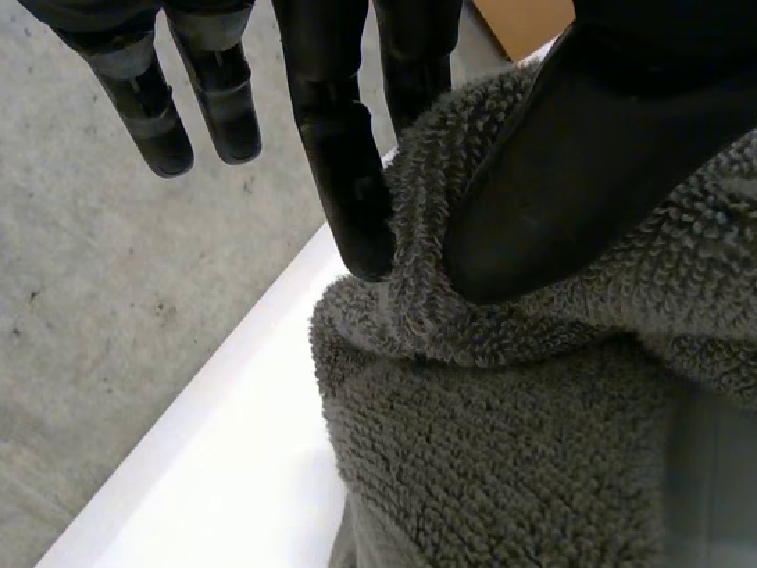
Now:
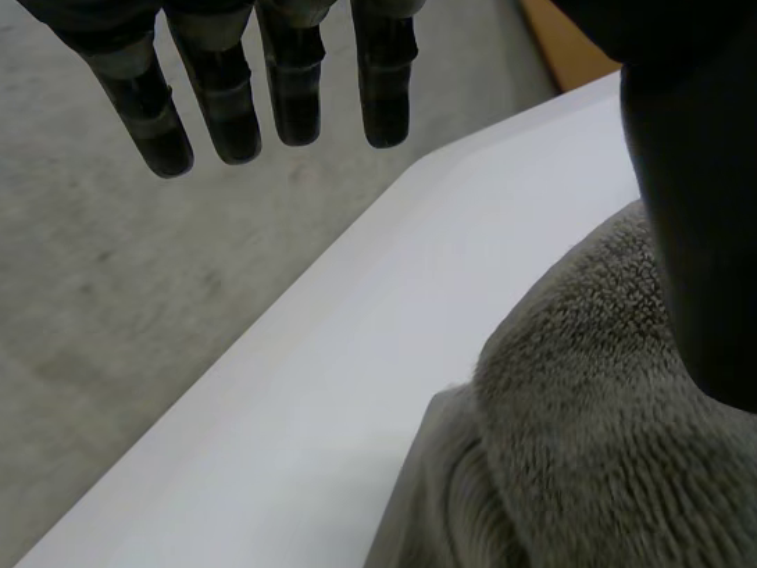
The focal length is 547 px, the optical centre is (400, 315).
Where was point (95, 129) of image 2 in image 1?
[11, 158]
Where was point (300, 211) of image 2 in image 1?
[257, 225]
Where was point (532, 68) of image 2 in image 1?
[489, 59]
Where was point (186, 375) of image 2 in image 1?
[145, 415]
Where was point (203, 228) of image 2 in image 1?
[148, 253]
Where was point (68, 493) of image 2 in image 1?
[14, 567]
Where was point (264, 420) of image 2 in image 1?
[220, 448]
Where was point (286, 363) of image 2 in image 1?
[246, 383]
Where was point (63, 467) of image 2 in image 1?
[5, 537]
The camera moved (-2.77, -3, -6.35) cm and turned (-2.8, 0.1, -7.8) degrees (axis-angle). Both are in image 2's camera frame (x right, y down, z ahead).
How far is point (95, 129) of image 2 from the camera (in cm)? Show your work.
In image 1: (11, 158)
Lens distortion: small
Corrected for the turn = (11, 158) rotated by (2.8, -0.1, 7.8) degrees = (30, 76)
Parallax in x = 30 - 95 = -65 px
Pixels from centre = 30 - 400 = -370 px
Depth = (focal length × move right - pixels from centre × move ahead) / parallax = (547 × (-2.77) - (-370) × (-6.35)) / (-65) = (-1515.19 - 2349.5) / (-65) = -3864.69 / (-65) = 59.5 cm
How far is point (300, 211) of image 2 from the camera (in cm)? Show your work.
In image 1: (257, 225)
Lens distortion: small
Corrected for the turn = (257, 225) rotated by (2.8, -0.1, 7.8) degrees = (270, 178)
Parallax in y = 178 - 211 = -33 px
Pixels from centre = 178 - 315 = -137 px
Depth = (focal length × move down - pixels from centre × move ahead) / parallax = (547 × (-3) - (-137) × (-6.35)) / (-33) = (-1641 - 869.95) / (-33) = -2510.95 / (-33) = 76.1 cm
